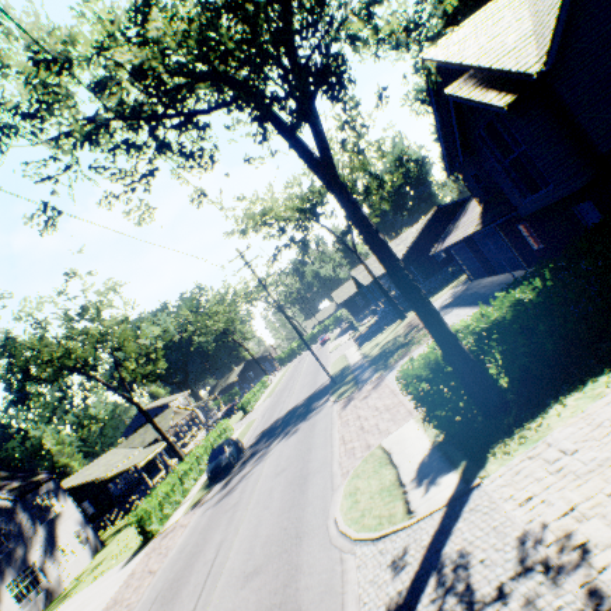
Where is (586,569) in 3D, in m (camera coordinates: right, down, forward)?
(3.68, 3.45, 5.61)

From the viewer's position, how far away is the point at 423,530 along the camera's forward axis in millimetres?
8669

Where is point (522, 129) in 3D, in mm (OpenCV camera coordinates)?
(7619, -6123, 15766)

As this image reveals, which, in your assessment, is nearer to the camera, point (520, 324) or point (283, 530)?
point (520, 324)

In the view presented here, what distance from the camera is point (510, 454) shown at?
9.19 metres

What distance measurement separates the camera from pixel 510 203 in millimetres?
20010

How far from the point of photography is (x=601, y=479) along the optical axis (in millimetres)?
6851

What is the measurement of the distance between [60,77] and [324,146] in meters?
7.43

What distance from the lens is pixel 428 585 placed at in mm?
7181

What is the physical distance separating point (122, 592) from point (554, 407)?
64.3 feet

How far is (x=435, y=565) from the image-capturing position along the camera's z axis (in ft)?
24.6

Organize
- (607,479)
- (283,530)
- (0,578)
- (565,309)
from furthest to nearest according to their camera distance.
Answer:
(0,578)
(283,530)
(565,309)
(607,479)

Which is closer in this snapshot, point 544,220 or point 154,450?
point 544,220

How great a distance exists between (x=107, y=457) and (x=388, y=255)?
190 feet

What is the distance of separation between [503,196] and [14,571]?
3590 cm

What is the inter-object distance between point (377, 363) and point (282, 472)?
1136 centimetres

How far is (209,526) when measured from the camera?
19907 millimetres

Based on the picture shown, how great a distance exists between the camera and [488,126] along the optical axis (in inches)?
773

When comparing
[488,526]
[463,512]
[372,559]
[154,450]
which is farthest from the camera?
[154,450]

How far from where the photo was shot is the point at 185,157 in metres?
13.7

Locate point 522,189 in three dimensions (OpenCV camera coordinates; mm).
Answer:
(9343, -4926, 19227)

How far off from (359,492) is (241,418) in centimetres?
4759

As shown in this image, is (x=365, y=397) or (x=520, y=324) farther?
(x=365, y=397)
